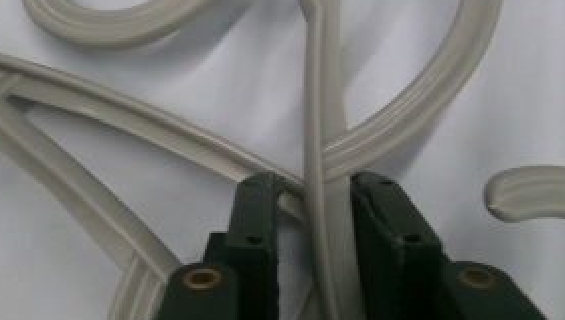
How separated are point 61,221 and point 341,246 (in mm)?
78

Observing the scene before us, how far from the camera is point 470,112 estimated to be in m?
0.14

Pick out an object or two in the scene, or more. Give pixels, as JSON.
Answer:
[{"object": "hanger", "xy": [325, 246]}]

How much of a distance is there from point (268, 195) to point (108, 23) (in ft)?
0.24

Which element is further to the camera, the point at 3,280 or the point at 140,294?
the point at 3,280

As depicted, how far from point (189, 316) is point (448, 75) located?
0.07 metres

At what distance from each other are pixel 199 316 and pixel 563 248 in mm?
117

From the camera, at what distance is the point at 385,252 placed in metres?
0.07

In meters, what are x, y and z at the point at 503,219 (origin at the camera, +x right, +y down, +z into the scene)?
(0.048, 0.013, 0.096)

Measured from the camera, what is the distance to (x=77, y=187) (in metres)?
0.08

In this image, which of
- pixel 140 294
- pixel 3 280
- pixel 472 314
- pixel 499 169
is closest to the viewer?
pixel 472 314

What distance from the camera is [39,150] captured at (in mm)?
81

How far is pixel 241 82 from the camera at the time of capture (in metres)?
0.13

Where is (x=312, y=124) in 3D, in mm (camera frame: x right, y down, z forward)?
(6, -7, 93)

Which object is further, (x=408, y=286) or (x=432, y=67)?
(x=432, y=67)

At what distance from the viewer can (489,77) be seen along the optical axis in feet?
0.46

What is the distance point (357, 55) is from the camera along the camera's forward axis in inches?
5.46

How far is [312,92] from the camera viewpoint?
9.4 centimetres
